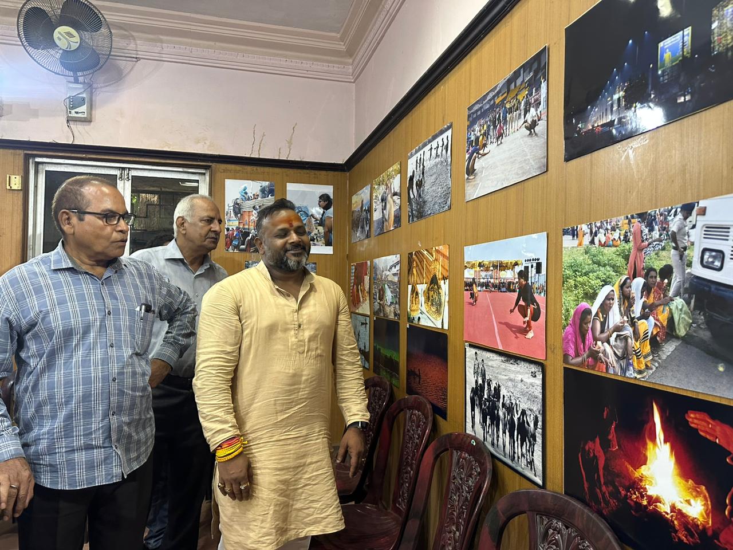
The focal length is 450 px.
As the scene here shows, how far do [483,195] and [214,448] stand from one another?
1270mm

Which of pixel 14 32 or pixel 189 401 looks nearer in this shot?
pixel 189 401

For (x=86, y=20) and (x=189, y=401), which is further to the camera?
(x=86, y=20)

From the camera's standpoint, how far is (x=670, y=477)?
88cm

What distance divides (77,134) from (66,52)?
53 cm

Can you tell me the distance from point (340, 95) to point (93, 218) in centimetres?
266

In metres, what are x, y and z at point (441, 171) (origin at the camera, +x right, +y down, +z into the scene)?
(0.32, -0.45, 1.94)

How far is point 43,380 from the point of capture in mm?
1404

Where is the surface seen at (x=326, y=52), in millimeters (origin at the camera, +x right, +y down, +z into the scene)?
(-316, -1762, 3564)

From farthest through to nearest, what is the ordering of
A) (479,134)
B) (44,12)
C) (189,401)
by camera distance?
(44,12), (189,401), (479,134)

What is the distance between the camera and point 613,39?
1.02 meters

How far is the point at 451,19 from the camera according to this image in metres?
1.93

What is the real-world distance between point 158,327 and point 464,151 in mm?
1707

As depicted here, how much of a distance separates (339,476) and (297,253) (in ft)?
4.25

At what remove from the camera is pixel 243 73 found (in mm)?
3541

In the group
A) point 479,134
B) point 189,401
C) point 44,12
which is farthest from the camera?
point 44,12

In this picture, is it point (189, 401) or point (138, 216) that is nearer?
point (189, 401)

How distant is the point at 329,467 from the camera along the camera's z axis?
1.69m

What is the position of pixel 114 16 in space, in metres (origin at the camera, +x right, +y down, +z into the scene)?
(-1.76, -1.81, 3.15)

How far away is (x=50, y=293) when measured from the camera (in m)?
1.44

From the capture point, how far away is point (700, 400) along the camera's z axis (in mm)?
824

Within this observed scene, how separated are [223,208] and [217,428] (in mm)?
2301

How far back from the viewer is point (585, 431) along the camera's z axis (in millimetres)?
1111
